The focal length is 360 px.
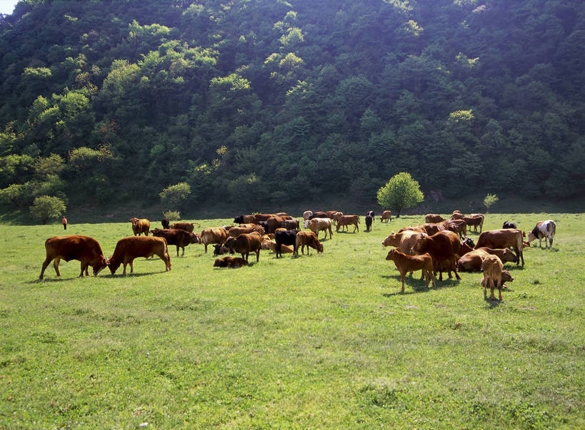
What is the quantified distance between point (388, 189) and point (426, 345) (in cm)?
3778

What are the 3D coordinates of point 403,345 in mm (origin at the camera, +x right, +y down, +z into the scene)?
(2276, 2655, 7402)

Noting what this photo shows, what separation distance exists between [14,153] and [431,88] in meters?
89.1

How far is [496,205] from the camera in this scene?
2345 inches

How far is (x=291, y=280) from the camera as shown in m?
13.3

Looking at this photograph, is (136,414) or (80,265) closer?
(136,414)

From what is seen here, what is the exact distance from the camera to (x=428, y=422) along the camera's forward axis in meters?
5.01

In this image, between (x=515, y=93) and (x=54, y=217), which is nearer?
(x=54, y=217)

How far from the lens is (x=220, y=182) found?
2761 inches

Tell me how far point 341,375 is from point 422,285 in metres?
6.86

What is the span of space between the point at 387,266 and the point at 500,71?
3297 inches

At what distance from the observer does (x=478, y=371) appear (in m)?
6.24

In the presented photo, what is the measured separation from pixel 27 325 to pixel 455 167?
6799 cm

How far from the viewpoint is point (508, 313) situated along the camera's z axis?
356 inches

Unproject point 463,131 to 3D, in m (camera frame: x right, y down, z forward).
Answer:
(32.31, -15.75, 68.31)

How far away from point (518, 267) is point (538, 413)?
10769 mm

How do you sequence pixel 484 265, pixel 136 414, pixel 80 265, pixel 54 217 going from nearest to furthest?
pixel 136 414, pixel 484 265, pixel 80 265, pixel 54 217

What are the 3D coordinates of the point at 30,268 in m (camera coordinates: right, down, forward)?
(-11.90, 2.43, 16.45)

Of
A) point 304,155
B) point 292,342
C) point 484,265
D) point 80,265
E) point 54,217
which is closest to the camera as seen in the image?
point 292,342

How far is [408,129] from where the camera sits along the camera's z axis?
7000 centimetres

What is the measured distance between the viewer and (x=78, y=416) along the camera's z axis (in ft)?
17.3

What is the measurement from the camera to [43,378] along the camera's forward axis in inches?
246

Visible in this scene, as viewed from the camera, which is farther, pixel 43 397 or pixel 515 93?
pixel 515 93
